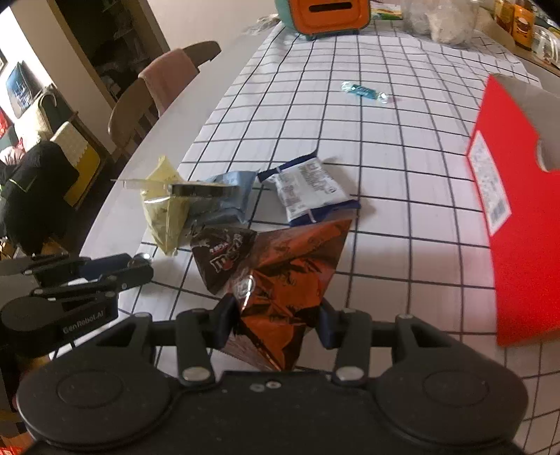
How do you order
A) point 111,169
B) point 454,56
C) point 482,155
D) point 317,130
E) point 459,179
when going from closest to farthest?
1. point 482,155
2. point 459,179
3. point 317,130
4. point 454,56
5. point 111,169

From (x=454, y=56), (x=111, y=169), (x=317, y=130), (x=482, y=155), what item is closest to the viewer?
(x=482, y=155)

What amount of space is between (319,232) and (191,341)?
2.97 inches

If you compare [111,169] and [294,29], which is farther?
[111,169]

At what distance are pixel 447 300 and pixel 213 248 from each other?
188 mm

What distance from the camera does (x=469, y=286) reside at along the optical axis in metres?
0.164

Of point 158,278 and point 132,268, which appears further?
point 158,278

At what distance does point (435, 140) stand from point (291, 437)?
0.311m

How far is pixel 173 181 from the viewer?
0.223 meters

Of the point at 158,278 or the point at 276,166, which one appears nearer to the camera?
the point at 158,278

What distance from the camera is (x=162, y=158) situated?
229mm

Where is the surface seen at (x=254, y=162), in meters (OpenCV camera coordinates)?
(-0.023, -0.083, 0.278)

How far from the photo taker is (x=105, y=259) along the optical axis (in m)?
0.202

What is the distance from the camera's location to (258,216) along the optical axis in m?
0.239

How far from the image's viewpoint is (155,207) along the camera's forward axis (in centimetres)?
20.8

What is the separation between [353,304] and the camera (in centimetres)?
18.2

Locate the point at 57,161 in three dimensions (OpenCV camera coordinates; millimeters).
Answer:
(-1321, -467, 1112)

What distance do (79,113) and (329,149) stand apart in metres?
1.969

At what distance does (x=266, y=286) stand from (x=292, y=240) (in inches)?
1.05

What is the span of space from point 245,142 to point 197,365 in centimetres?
28.2

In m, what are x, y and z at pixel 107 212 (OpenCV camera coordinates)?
(-0.232, -0.037, 0.305)

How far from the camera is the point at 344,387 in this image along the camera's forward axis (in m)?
0.053

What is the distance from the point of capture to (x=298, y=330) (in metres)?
0.105
